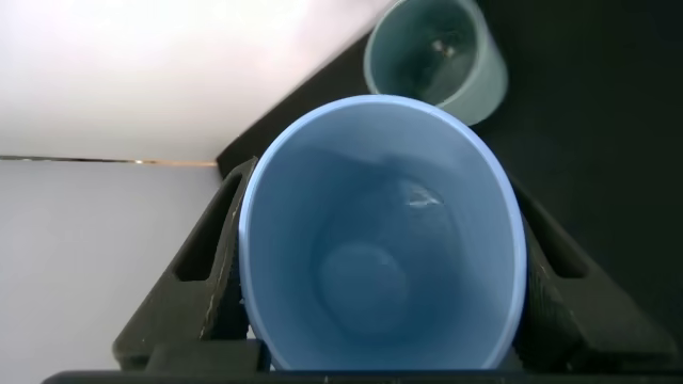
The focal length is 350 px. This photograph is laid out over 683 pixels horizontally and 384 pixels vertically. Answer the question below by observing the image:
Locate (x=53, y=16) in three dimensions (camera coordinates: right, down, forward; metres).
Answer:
(-0.189, -0.117, 0.229)

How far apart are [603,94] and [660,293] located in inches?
5.14

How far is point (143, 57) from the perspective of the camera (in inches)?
10.99

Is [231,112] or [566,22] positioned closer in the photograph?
[566,22]

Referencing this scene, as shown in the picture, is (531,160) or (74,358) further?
(74,358)

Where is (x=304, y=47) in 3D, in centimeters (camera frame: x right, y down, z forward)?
(-2.9, -13.6, 32.7)

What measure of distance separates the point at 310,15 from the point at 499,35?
0.156 m

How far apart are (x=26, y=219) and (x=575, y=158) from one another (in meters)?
0.462

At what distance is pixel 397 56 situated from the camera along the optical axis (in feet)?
0.830

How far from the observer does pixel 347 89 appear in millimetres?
342

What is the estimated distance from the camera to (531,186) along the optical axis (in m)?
0.253

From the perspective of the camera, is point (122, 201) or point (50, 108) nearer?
point (50, 108)

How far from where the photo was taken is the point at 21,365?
0.941ft

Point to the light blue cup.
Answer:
(379, 245)

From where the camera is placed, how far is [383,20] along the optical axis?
0.696ft

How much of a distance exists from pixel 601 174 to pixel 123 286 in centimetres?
43.2

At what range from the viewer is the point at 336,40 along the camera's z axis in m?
0.330

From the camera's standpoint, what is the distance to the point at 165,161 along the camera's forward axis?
42.2 centimetres
